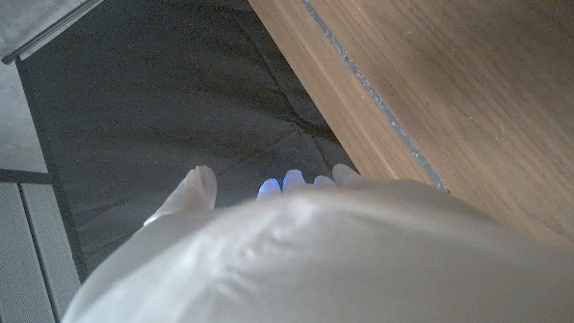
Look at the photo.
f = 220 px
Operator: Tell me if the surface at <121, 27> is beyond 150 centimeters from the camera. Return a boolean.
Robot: False
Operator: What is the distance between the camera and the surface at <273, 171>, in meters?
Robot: It's roughly 0.574 meters from the lens.
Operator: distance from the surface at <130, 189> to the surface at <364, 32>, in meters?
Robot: Best guess: 0.697 meters.
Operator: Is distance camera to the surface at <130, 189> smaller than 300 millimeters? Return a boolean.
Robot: False
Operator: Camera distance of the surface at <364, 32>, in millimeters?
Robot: Depth: 247 millimeters.
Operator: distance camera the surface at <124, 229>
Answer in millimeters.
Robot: Roughly 606 millimeters from the viewpoint.
